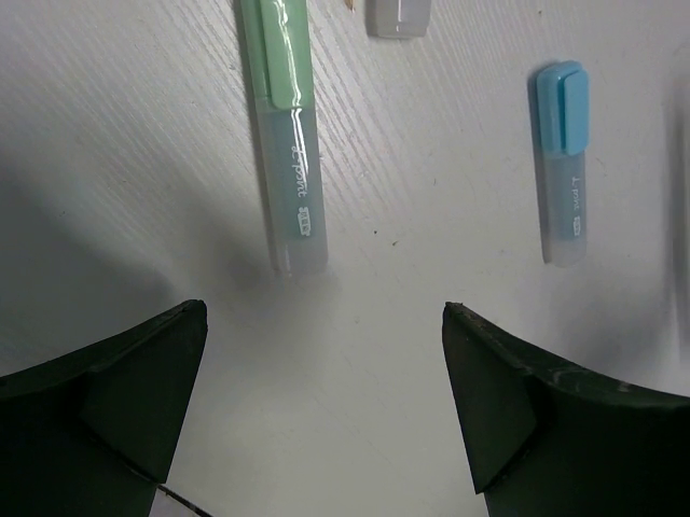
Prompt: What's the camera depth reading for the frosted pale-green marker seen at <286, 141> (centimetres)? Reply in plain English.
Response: Roughly 16.5 centimetres.

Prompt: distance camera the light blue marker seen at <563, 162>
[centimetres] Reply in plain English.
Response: Maybe 22.7 centimetres.

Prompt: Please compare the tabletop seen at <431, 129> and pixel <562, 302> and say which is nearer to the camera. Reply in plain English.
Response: The nearer one is the tabletop seen at <431, 129>.

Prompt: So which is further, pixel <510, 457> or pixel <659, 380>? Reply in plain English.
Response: Pixel <659, 380>, it's more distant.

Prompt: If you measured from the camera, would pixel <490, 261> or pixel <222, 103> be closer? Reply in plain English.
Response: Pretty sure it's pixel <222, 103>.

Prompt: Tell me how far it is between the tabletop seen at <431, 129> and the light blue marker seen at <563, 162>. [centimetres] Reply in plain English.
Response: About 8.1 centimetres.

